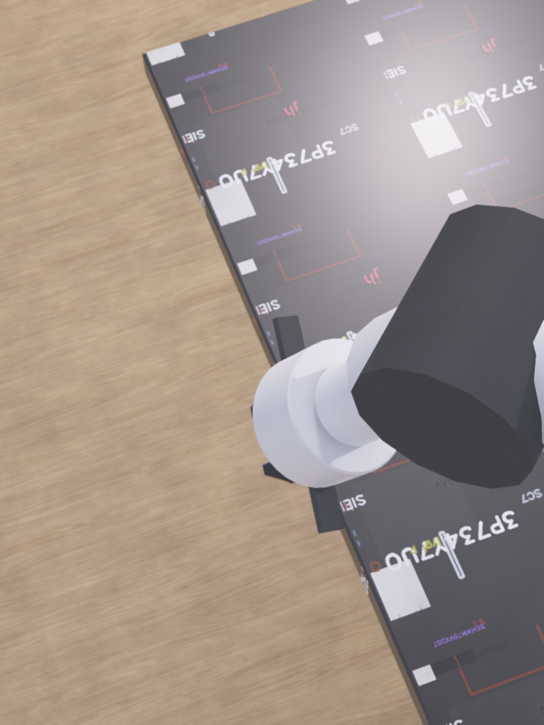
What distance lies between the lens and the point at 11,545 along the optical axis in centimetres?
198.9

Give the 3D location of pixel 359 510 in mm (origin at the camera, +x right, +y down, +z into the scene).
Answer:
(60, 102, 1132)

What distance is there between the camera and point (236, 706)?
73.82 inches

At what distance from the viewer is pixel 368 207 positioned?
125.8 centimetres

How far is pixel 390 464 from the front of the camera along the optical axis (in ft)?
3.768

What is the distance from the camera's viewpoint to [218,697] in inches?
74.07

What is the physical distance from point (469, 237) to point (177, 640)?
1.200m

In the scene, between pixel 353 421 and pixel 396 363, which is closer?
pixel 396 363

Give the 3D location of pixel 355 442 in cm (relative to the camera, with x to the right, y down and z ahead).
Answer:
(4.6, 4.4, 90.6)

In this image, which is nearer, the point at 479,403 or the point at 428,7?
the point at 479,403

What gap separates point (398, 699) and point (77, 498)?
1.517ft

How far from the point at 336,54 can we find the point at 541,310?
60.7cm

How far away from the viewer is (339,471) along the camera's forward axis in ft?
2.980

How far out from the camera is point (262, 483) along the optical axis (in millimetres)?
2015

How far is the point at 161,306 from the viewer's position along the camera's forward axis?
84.64 inches

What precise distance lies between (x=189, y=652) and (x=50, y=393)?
0.395 metres

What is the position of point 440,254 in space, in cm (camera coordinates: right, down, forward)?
(8.3, -5.3, 80.7)

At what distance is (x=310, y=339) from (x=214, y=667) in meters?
0.795

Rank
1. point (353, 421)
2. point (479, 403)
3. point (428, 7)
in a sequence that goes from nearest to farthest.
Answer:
point (479, 403) → point (353, 421) → point (428, 7)

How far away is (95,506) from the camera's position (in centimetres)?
201.0

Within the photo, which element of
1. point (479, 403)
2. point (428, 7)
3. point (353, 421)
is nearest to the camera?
point (479, 403)

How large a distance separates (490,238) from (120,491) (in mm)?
1278

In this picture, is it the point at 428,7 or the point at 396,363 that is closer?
the point at 396,363
